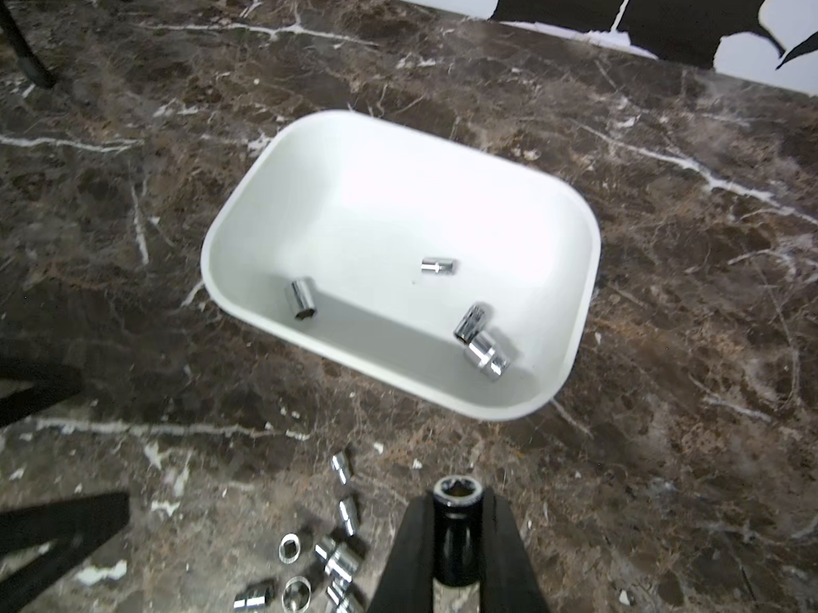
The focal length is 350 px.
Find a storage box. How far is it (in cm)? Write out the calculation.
Position in the image: (238, 215)
Endpoints: (233, 191), (584, 324)
Size in the image = sqrt((584 - 233)**2 + (324 - 191)**2) = 375 px
True size ~ 23.9 cm
Depth = focal length * true size / size in the image = 350 * 23.9 / 375 = 22.3 cm
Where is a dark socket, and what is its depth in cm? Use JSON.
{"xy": [458, 551], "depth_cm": 8.2}
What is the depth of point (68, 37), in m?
0.409
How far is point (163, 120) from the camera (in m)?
0.359
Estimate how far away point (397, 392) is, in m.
0.260
